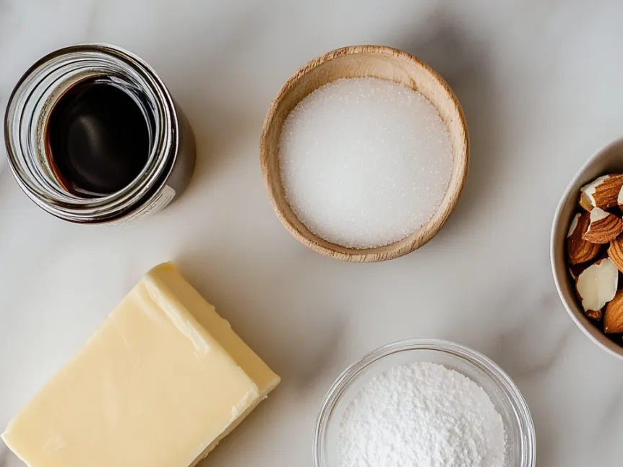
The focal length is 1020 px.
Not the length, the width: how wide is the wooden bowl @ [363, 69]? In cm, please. 7.0 cm
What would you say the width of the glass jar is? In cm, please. 6.2 cm
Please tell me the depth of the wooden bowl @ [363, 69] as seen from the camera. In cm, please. 34.1 cm
